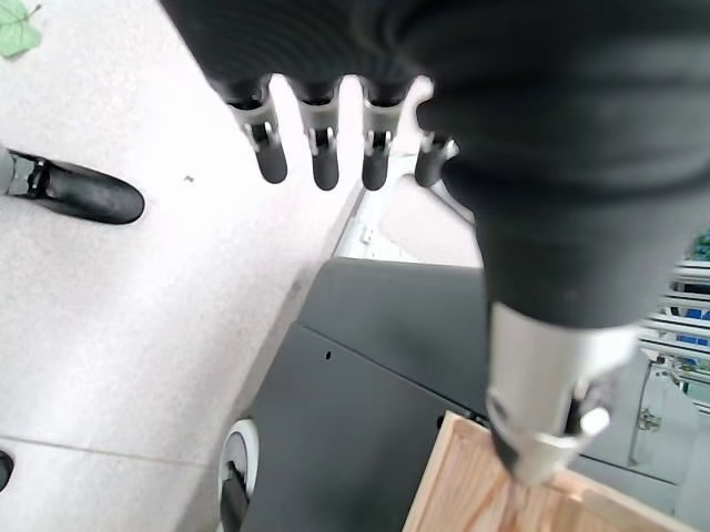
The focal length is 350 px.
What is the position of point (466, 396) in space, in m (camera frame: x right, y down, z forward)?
(0.075, 0.080, 0.256)

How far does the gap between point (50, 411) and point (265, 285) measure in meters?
0.30

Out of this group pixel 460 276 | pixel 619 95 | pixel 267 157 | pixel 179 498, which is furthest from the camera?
pixel 179 498

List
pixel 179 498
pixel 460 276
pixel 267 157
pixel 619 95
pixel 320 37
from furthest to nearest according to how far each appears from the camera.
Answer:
1. pixel 179 498
2. pixel 460 276
3. pixel 267 157
4. pixel 320 37
5. pixel 619 95

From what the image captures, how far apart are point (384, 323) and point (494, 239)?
0.988 ft

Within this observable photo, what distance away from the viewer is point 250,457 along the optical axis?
1.422 feet

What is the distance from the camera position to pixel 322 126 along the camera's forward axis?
15.4 cm

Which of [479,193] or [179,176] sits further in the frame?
[179,176]

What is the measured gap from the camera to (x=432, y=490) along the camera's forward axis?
18.2 cm

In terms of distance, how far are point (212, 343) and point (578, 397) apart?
51.7 cm

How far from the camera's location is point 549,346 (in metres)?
0.07

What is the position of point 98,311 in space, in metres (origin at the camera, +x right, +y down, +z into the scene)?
(-0.338, 0.031, 0.443)

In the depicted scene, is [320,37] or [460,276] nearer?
[320,37]

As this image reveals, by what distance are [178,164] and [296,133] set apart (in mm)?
194

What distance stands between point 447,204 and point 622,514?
719 mm

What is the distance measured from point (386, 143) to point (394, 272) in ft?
0.76

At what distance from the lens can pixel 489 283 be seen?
0.227ft

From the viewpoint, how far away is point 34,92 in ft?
1.33

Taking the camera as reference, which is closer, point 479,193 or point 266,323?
point 479,193

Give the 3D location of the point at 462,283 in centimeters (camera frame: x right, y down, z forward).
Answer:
(8.8, -0.4, 31.2)

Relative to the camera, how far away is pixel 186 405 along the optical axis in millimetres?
494

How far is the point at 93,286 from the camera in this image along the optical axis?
442 millimetres

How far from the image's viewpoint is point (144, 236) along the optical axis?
0.47 m
